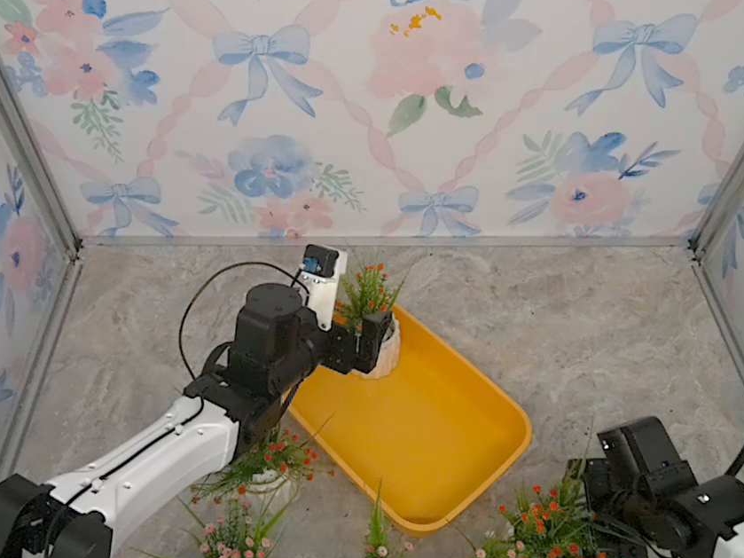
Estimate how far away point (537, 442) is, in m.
0.978
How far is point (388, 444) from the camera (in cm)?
98.8
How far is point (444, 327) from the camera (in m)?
1.111
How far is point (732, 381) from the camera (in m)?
1.047
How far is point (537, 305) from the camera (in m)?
1.144
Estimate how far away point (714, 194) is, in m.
1.185
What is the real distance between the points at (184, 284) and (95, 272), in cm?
16.7
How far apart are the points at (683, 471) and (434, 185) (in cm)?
67.6
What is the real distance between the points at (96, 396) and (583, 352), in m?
0.778
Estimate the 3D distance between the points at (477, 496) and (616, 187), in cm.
64.0
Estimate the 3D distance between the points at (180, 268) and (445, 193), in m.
0.496
